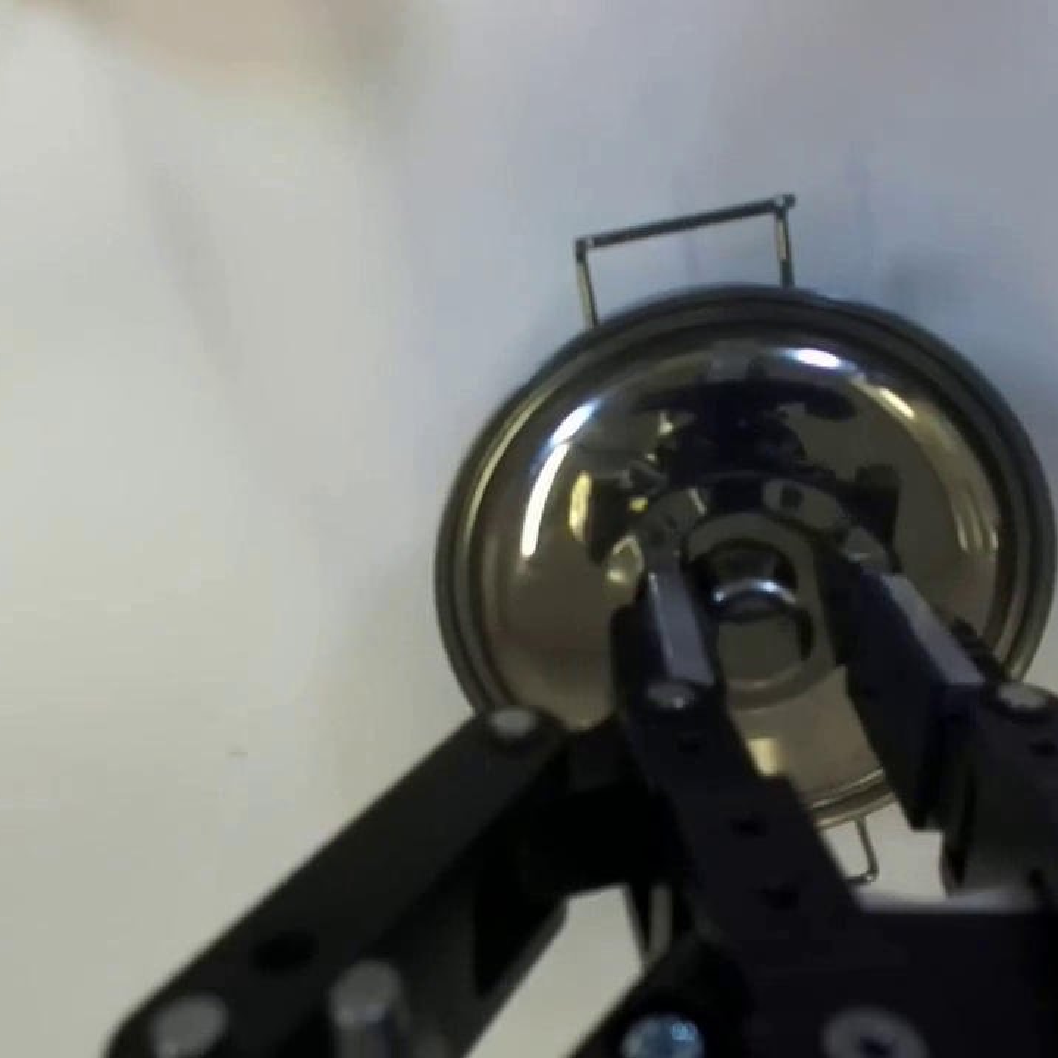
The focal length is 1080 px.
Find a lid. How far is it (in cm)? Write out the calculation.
Position in the image: (757, 416)
Opposite edges: (476, 442), (1041, 630)
Size in the image = √((1041 − 476)² + (630 − 442)²) = 595 px
Actual size ≈ 10.0 cm
Depth = focal length × actual size / size in the image = 1080 × 10.0 / 595 = 18.2 cm
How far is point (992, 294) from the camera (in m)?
0.188
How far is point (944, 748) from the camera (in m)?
0.136
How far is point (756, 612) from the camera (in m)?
0.168
